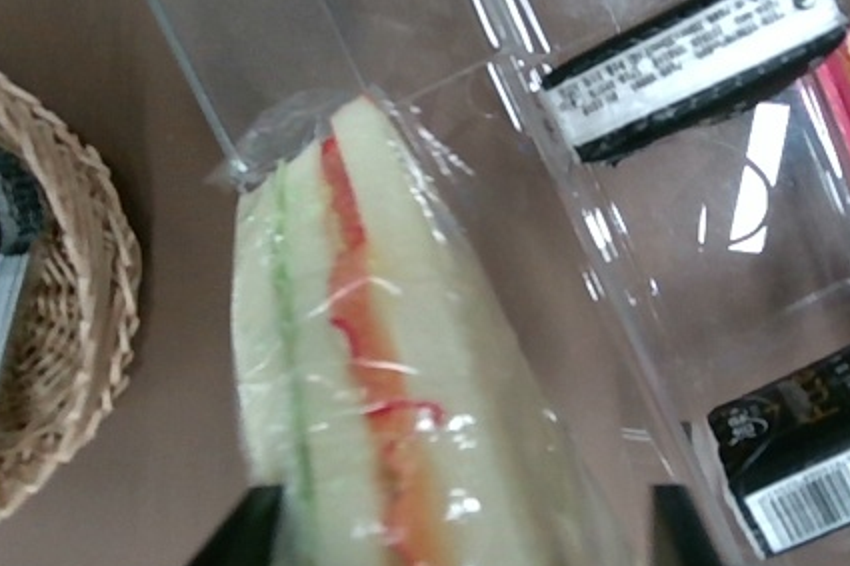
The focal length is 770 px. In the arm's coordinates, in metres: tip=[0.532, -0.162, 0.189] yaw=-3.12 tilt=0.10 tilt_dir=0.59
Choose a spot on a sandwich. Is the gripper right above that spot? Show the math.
Sandwich: pixel (409, 461)
Going straight down, the gripper lands at: (478, 505)
Offset right in the picture ≈ -0.009 m
Offset up in the picture ≈ 0.017 m
Picture right, in the arm's axes = (cos(yaw), sin(yaw)) = (cos(-3.12), sin(-3.12)) = (-1.000, -0.022)
Picture up, in the arm's axes = (-sin(yaw), cos(yaw)) = (0.022, -1.000)
Move = offset right * picture right + offset up * picture up = -0.009 * (-1.000, -0.022) + 0.017 * (0.022, -1.000) = (0.009, -0.017) m
New position = tip + move = (0.532, -0.162) + (0.009, -0.017) = (0.541, -0.179) m
Distance to move = sqrt(0.009^2 + (-0.017)^2) = 0.019 m
Lined up (within 0.02 m)? 0.019 < 0.02, so yes
